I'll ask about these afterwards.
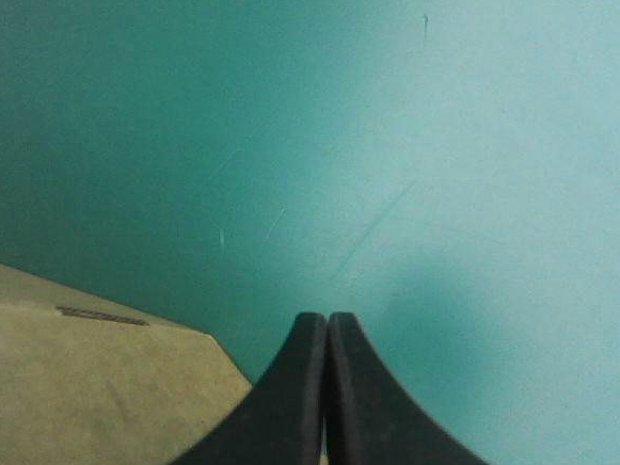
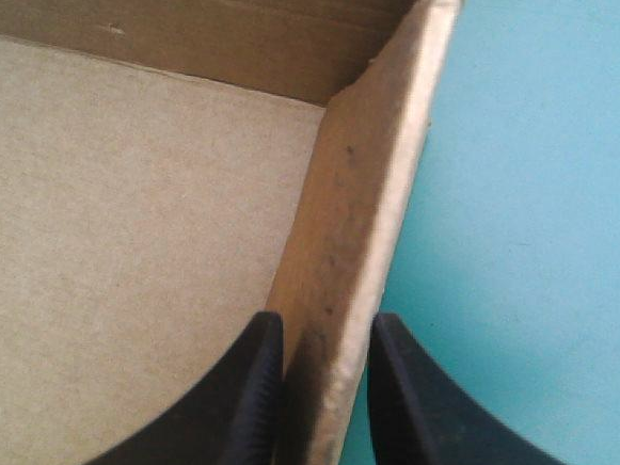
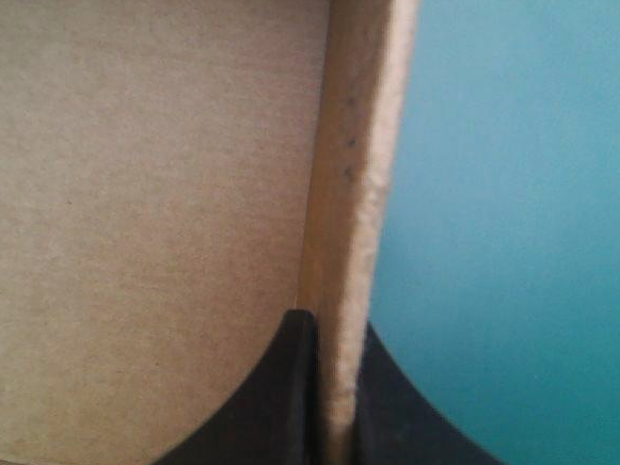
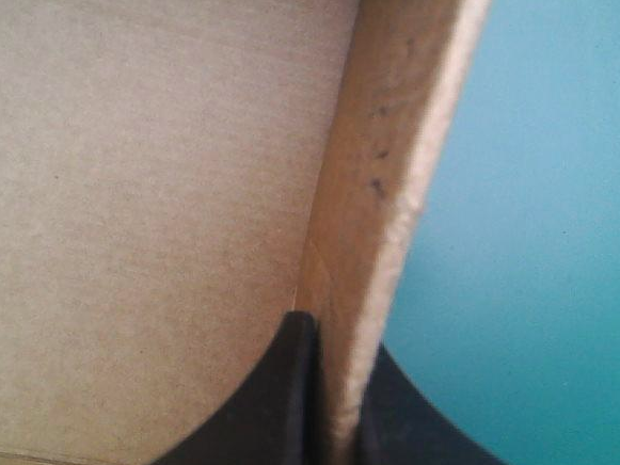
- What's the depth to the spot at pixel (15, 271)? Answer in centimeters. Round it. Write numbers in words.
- Eighteen centimetres
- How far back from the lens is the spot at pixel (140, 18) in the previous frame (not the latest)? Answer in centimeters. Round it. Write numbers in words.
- Nineteen centimetres
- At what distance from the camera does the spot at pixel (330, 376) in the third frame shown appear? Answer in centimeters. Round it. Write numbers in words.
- Nine centimetres
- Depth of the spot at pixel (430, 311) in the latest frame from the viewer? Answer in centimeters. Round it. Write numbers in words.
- Eighteen centimetres
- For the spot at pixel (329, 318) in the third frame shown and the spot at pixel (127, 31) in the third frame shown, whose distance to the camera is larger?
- The spot at pixel (127, 31) in the third frame shown
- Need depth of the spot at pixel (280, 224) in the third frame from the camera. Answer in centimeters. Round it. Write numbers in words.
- Twenty centimetres
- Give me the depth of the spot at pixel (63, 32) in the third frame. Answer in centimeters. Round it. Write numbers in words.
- Nineteen centimetres
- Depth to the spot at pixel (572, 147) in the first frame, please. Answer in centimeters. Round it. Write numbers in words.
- Twenty-five centimetres
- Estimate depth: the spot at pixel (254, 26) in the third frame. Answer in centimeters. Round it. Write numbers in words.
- Nineteen centimetres
